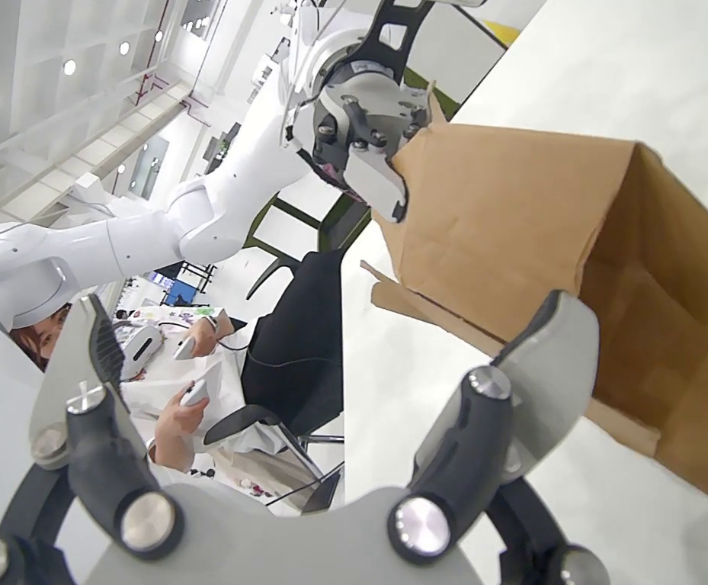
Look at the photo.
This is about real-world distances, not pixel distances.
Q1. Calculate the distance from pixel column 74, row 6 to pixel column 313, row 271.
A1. 563.1 cm

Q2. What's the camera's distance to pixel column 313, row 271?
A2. 78.3 cm

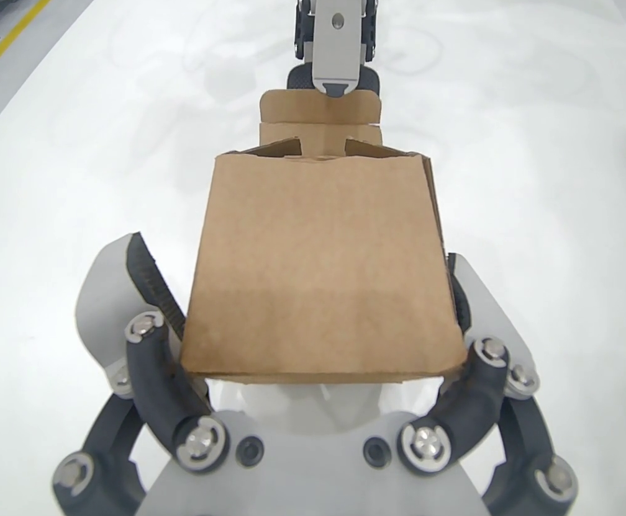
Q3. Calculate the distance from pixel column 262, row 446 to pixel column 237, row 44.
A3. 31.2 cm

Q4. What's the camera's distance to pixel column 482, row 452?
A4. 14.3 cm

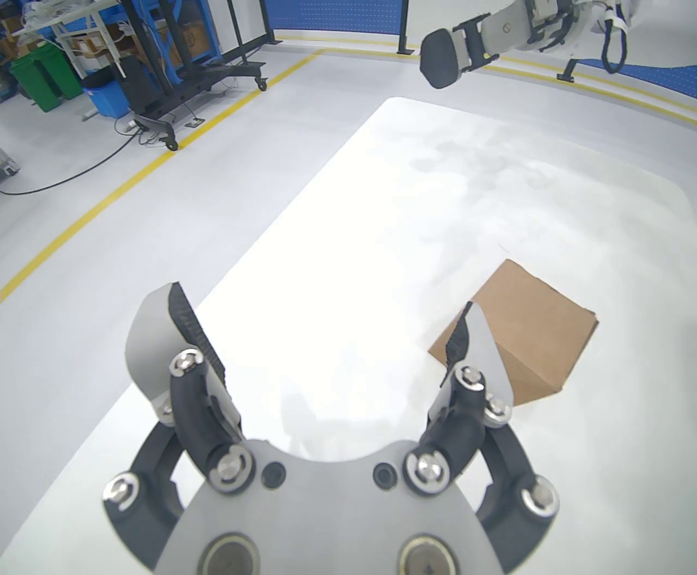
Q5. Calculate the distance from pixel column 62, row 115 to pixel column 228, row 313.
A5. 376.9 cm

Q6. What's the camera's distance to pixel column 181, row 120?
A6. 189.8 cm

